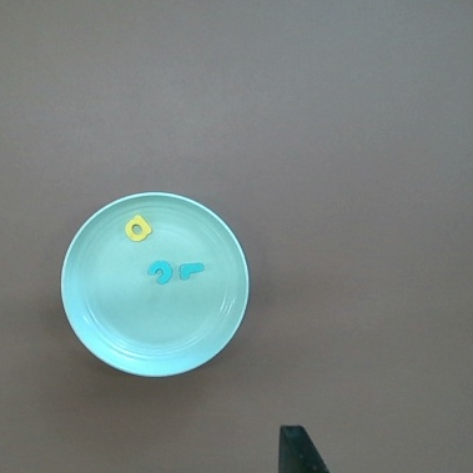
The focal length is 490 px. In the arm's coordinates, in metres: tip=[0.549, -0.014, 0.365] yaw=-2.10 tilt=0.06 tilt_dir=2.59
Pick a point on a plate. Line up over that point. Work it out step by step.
Plate: pixel (155, 270)
Where the gripper would land: (159, 260)
Gap right in the picture ≈ -0.004 m
Gap up in the picture ≈ -0.011 m
Picture right, in the arm's axes = (cos(yaw), sin(yaw)) = (cos(-2.10), sin(-2.10)) = (-0.505, -0.863)
Picture up, in the arm's axes = (-sin(yaw), cos(yaw)) = (0.863, -0.505)
Move = gap right * picture right + gap up * picture up = -0.004 * (-0.505, -0.863) + (-0.011) * (0.863, -0.505) = (-0.007, 0.009) m
Target = tip + move = (0.549, -0.014) + (-0.007, 0.009) = (0.542, -0.005) m
Distance to move = sqrt((-0.007)^2 + 0.009^2) = 0.011 m
Lined up before the move (within 0.02 m)? 0.011 < 0.02, so yes
